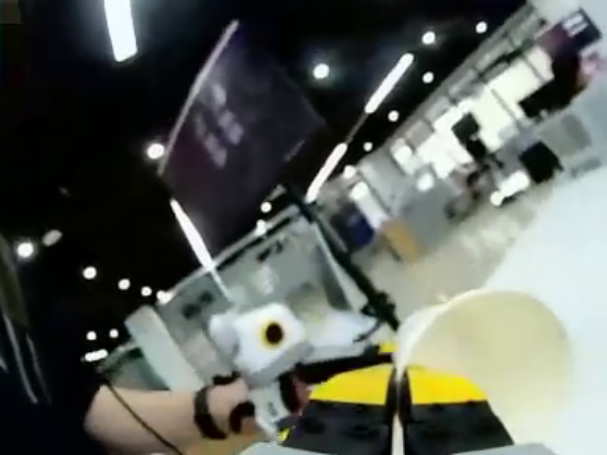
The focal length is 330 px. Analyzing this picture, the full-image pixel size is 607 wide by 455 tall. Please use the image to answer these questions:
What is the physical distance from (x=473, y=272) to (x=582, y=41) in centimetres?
255.2

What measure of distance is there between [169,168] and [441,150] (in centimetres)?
487.8

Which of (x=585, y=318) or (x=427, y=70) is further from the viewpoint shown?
(x=427, y=70)

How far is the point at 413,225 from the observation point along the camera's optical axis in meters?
5.216

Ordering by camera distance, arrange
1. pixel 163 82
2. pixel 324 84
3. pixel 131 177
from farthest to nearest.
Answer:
pixel 324 84, pixel 131 177, pixel 163 82

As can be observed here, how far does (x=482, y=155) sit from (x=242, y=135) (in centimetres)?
495.4

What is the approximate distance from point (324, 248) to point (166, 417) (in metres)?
0.470

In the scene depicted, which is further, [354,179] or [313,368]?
[354,179]

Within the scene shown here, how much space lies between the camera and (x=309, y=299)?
610.9 centimetres

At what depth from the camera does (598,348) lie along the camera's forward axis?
30.2cm

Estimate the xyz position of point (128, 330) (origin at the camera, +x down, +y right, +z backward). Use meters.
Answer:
(1.856, -3.365, -5.443)

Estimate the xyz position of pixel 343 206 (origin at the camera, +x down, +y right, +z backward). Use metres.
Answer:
(-0.354, 0.669, -5.553)

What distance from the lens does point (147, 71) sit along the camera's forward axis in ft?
7.571

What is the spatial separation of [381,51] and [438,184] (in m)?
2.374

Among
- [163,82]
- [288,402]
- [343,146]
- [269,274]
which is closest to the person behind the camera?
[288,402]

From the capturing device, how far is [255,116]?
0.693 m

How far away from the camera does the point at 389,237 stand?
5.251 metres

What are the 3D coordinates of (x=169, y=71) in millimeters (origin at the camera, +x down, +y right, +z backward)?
(-1245, -1198, -2451)

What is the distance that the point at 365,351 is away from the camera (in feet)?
1.017

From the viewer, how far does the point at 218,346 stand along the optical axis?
313 mm

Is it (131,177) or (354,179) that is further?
(354,179)

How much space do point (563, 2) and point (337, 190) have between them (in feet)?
15.413

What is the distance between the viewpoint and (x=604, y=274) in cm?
40.9
